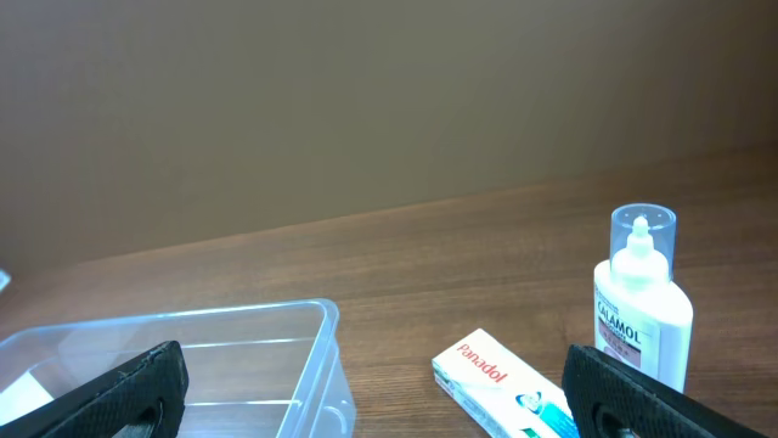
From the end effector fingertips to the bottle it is 0.184 m.
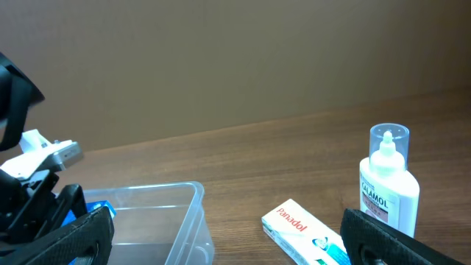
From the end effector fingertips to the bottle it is 0.183 m.
